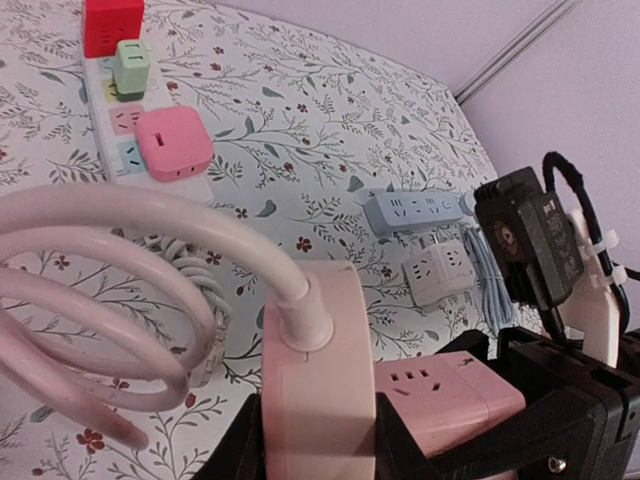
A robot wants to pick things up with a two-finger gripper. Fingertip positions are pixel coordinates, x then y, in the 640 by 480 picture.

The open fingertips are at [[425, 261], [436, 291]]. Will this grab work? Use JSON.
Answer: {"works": false, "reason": "too_narrow"}

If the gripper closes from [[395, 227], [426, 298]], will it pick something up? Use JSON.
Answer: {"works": false, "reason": "slips"}

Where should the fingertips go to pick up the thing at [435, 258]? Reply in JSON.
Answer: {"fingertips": [[427, 242], [447, 309]]}

